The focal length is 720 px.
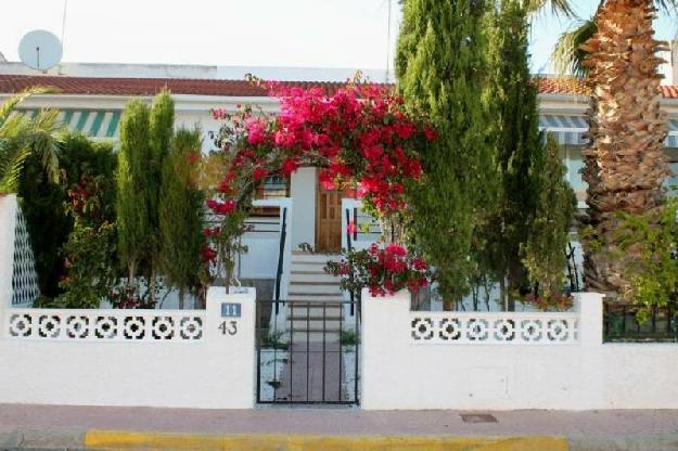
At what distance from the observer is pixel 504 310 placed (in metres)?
9.91

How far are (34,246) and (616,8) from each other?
8093 mm

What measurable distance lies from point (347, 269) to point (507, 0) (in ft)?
16.1

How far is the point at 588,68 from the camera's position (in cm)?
1032

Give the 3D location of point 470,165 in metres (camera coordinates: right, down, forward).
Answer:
(1.45, -0.67, 7.96)

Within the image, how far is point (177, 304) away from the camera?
12.1m

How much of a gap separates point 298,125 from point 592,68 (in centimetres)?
440

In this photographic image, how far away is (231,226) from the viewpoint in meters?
8.12

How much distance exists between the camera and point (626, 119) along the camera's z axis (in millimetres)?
8867

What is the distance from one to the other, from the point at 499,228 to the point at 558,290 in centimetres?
174

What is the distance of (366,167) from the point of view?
778 centimetres

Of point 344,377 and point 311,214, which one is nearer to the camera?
point 344,377

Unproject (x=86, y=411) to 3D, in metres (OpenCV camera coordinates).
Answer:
(-2.64, 1.94, 7.52)

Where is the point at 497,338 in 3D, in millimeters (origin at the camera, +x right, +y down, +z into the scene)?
(1761, 1260, 8000)

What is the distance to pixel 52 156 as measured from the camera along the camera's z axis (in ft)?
27.8

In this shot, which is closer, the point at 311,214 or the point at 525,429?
the point at 525,429

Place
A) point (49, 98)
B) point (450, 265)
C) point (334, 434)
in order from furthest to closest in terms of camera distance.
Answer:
point (49, 98), point (450, 265), point (334, 434)

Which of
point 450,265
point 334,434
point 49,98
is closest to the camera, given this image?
point 334,434

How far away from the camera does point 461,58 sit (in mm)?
7969

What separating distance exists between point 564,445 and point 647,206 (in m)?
3.52

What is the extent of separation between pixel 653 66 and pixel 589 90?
1.26 m

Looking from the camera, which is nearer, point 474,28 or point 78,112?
point 474,28

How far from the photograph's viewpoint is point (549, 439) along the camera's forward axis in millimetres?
6742
